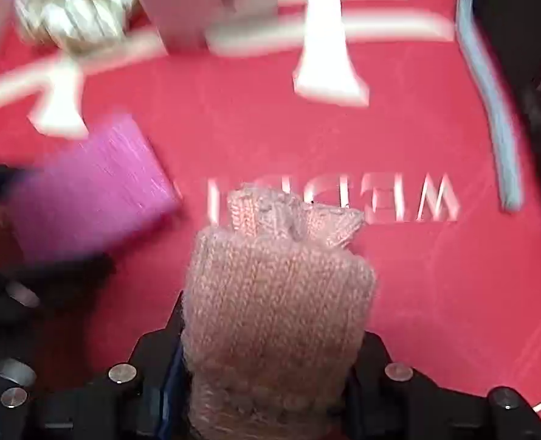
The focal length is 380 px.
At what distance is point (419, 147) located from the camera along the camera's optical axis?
15.4 cm

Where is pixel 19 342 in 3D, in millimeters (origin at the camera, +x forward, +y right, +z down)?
(85, -71, 36)

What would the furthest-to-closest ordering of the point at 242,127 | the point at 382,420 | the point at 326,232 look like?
the point at 242,127, the point at 326,232, the point at 382,420

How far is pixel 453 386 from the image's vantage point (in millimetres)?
125

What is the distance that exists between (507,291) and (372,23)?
149 mm

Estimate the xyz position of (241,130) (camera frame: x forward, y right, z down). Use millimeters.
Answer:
(161, -13, -39)

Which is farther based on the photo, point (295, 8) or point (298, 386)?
point (295, 8)

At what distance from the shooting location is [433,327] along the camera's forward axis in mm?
133

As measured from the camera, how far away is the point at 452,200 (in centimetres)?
14.6

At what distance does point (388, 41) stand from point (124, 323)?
18.3 cm

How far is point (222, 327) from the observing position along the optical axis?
0.242 feet

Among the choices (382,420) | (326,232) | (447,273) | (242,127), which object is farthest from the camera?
(242,127)

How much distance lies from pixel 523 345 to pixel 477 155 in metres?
0.087

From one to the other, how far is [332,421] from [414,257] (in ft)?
0.273

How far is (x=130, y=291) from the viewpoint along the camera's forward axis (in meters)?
0.144

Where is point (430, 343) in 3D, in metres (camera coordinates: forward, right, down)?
(0.131, 0.063, 0.048)

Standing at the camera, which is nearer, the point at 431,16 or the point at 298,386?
the point at 298,386

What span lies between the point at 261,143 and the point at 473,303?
4.42 inches

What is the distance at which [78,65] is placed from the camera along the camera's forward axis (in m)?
0.181

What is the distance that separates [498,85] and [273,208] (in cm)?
14.9

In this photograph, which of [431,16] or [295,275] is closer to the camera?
[295,275]

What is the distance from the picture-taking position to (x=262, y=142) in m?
0.159

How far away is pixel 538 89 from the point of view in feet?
0.429
